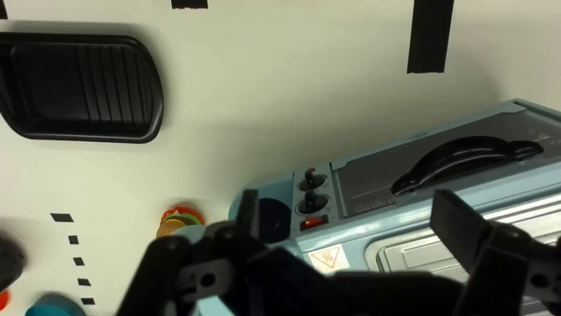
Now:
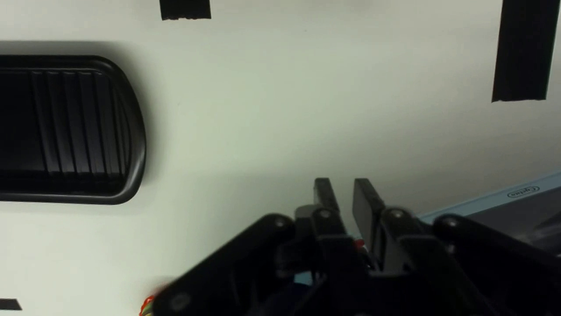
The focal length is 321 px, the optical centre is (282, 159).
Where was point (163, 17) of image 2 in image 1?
[173, 7]
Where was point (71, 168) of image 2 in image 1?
[107, 117]
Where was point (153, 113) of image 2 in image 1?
[167, 77]
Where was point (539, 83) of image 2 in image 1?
[439, 60]
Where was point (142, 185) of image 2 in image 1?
[161, 130]
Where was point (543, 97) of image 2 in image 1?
[442, 71]
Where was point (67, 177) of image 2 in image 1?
[105, 123]
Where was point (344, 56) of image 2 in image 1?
[304, 39]
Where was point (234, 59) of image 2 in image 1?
[225, 39]
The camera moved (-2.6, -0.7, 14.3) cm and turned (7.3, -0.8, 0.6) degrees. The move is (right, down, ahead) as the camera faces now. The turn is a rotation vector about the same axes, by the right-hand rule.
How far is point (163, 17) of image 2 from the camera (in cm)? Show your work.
In image 1: (173, 7)
Lens distortion: small
Without the rotation = (173, 7) rotated by (-7.3, 0.8, -0.6) degrees = (182, 56)
Disparity in y = 56 − 17 = 39 px
Pixels from centre = 56 − 159 = -103 px
Depth = (focal length × move down − pixels from centre × move ahead) ÷ disparity = (321 × (-0.7) − (-103) × 14.3) ÷ 39 = (-224.7 − (-1472.9)) ÷ 39 = 1248.2 ÷ 39 = 32.0 cm
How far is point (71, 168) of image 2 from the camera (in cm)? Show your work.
In image 1: (107, 117)
Lens distortion: small
Without the rotation = (107, 117) rotated by (-7.3, 0.8, -0.6) degrees = (114, 160)
Disparity in x = 114 − 71 = 43 px
Pixels from centre = 114 − 282 = -168 px
Depth = (focal length × move right − pixels from centre × move ahead) ÷ disparity = (321 × (-2.6) − (-168) × 14.3) ÷ 43 = (-834.6 − (-2402.4)) ÷ 43 = 1567.8 ÷ 43 = 36.5 cm
